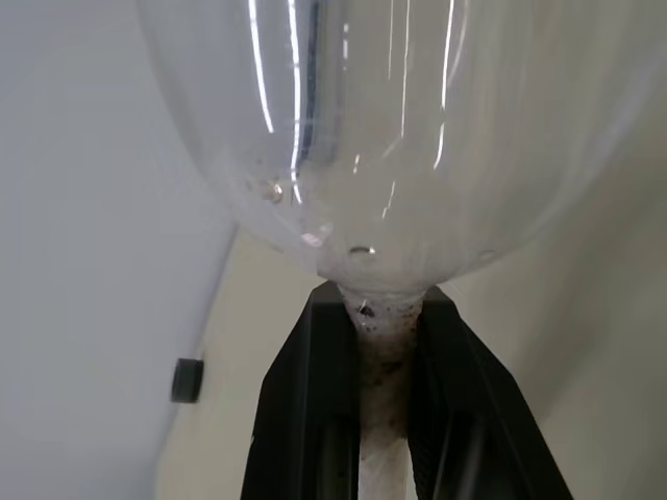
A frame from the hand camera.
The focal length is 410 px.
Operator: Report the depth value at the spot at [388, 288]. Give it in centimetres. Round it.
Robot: About 7 cm
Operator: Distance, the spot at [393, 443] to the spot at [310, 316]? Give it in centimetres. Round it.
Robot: About 3 cm
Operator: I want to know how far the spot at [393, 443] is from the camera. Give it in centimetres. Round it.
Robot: About 7 cm
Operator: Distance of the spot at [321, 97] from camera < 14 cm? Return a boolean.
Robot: True
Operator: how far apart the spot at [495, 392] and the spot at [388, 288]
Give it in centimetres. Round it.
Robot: About 2 cm
